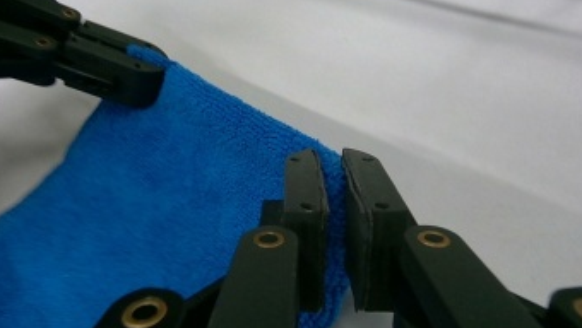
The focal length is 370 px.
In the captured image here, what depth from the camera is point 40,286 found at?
155mm

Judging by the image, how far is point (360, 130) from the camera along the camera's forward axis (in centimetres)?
15.5

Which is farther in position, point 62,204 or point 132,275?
point 62,204

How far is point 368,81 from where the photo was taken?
0.165 m

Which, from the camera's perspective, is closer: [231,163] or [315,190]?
[315,190]

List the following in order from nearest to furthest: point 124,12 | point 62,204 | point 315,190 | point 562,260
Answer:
point 315,190 → point 562,260 → point 62,204 → point 124,12

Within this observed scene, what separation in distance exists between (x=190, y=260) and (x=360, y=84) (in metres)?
0.102

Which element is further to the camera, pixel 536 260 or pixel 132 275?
pixel 132 275

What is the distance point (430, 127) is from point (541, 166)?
0.040m

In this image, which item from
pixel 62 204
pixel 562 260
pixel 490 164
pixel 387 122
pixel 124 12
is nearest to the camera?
pixel 562 260

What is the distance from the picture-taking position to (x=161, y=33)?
0.241 meters

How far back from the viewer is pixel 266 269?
6.1 centimetres

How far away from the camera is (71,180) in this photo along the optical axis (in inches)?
7.10

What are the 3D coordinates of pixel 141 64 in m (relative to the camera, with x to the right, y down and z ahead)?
(-0.068, -0.046, 0.169)

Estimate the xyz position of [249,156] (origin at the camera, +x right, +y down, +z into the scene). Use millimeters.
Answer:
(-15, -3, 136)

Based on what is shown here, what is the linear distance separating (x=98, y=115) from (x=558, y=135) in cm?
20.0

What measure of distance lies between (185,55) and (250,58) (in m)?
0.047

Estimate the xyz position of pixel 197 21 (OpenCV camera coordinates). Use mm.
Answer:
(-59, -90, 234)

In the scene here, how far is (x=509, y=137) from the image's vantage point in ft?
0.434

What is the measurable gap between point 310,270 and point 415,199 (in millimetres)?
71

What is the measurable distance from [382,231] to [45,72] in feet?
0.510

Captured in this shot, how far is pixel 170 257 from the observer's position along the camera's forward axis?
0.140 meters

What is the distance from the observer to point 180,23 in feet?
0.782
